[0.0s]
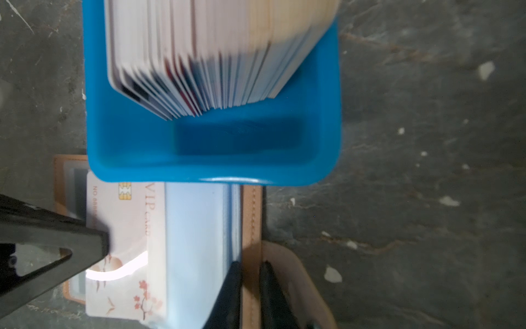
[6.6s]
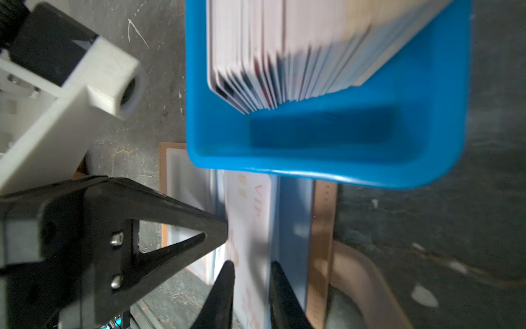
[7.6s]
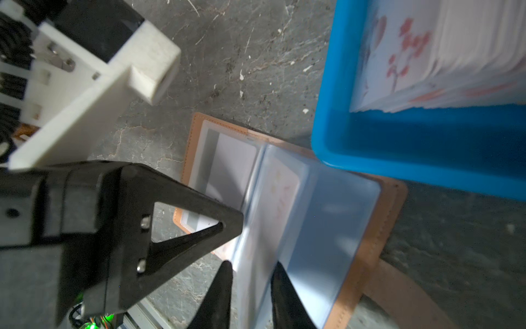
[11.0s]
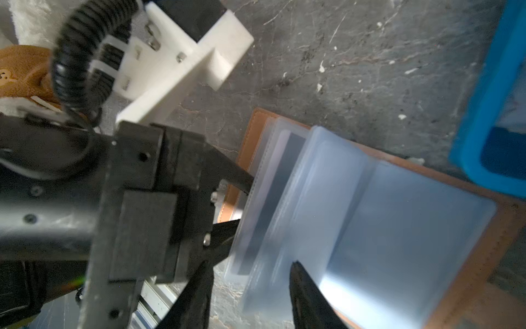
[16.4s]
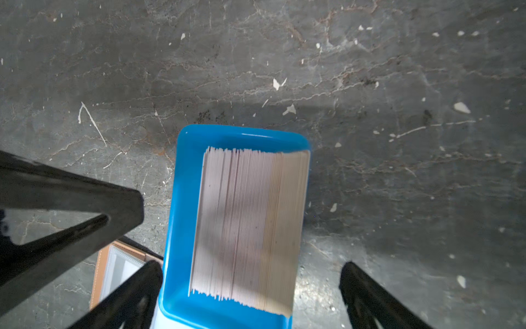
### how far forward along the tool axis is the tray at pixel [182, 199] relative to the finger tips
~4.8cm

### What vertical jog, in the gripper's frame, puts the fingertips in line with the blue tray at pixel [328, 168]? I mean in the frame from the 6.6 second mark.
6.2cm up

